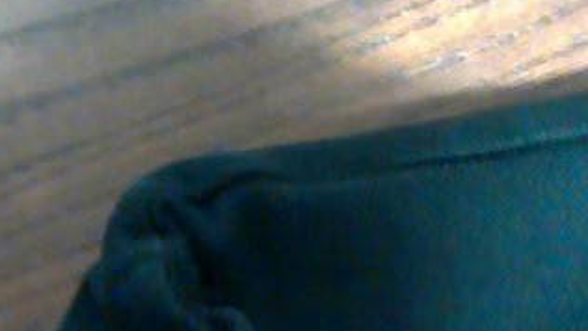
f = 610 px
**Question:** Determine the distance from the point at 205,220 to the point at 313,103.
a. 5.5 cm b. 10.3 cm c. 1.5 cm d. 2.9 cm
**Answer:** d.

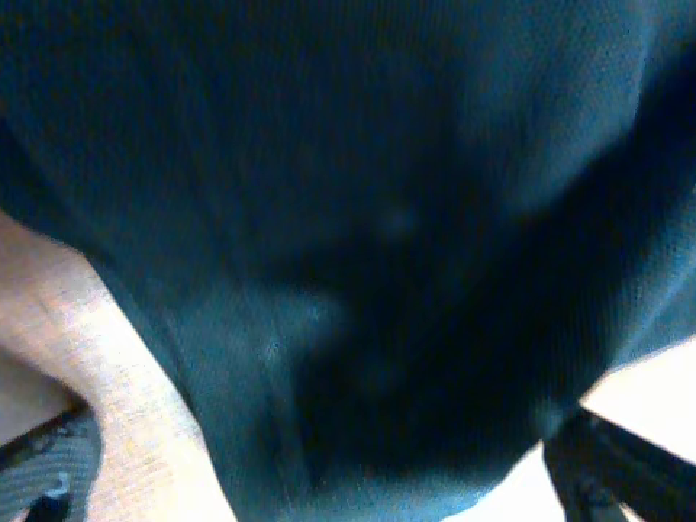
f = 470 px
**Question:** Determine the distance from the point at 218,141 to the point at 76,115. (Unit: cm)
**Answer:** 2.1 cm

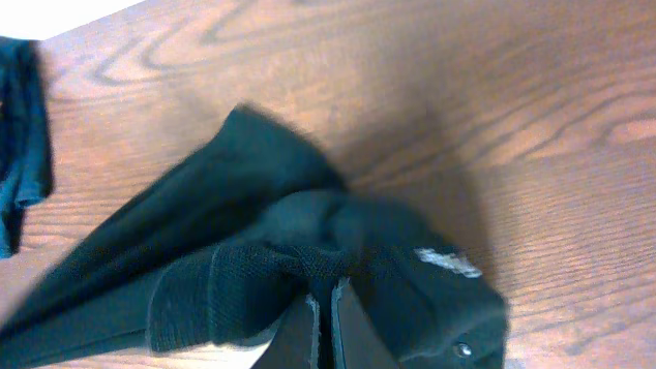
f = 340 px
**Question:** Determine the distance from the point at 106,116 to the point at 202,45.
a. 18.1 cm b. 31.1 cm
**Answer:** a.

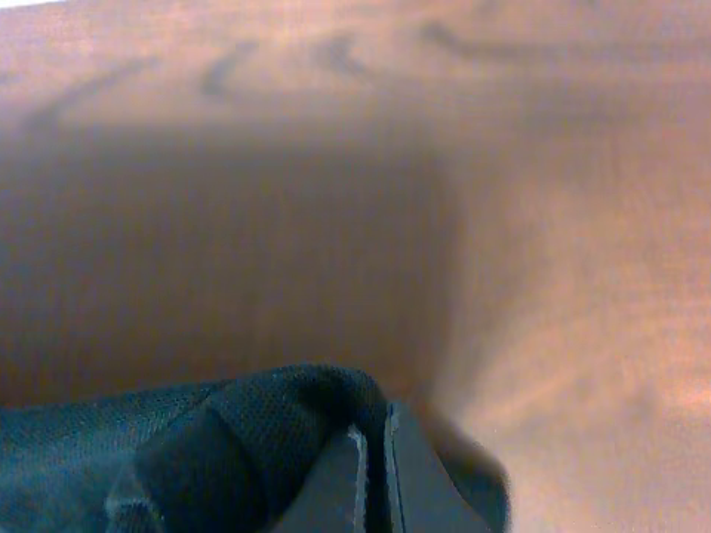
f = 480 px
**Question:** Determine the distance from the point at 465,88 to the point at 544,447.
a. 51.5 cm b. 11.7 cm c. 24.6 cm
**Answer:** c.

